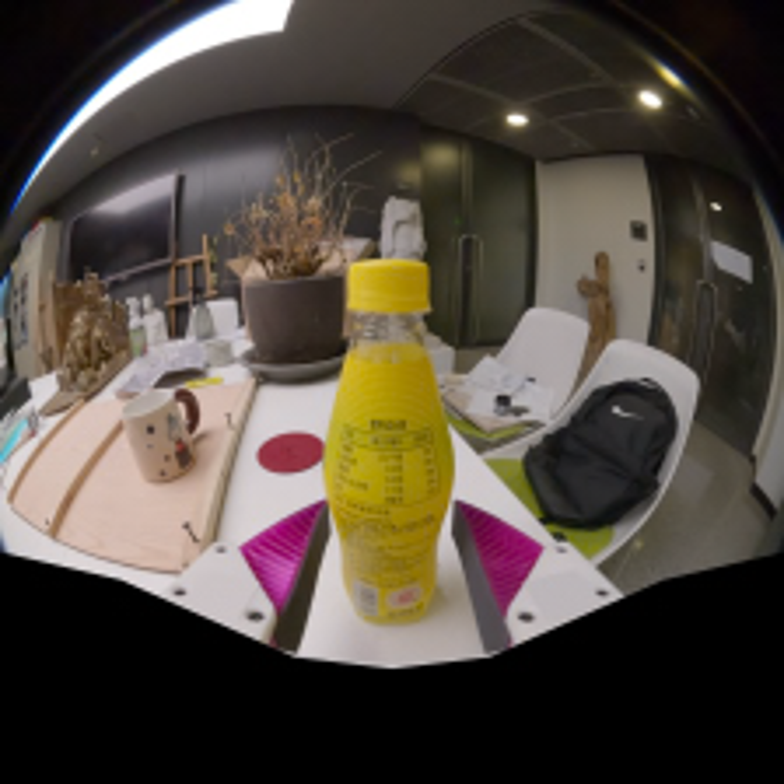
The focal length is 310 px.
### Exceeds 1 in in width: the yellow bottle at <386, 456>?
Yes.

